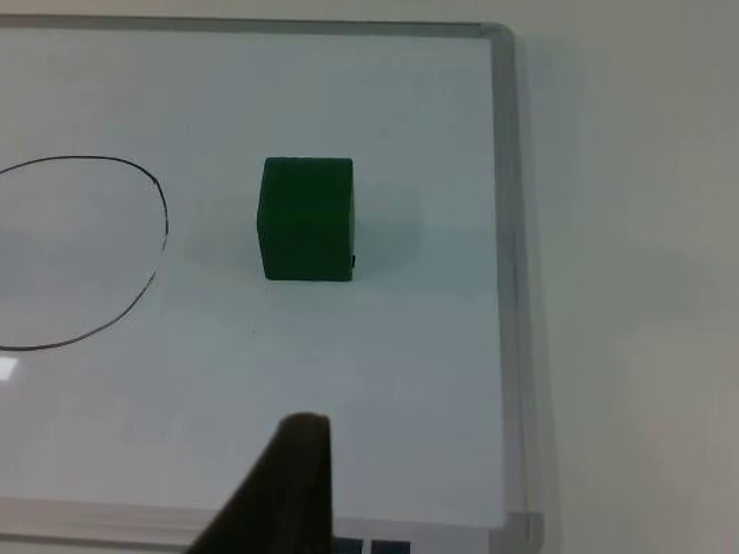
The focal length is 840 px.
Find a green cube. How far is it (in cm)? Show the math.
Pixel: (308, 218)
Edge pixels: (305, 158), (305, 279)
Span in the image = 279 - 158 = 121 px
Real span: about 6.7 cm
Distance = focal length * real span / span in the image = 840 * 6.7 / 121 = 46.5 cm
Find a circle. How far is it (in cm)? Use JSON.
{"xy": [43, 250], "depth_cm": 49.2}
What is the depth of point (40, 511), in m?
0.391
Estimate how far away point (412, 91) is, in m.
0.569
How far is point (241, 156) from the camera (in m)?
0.536
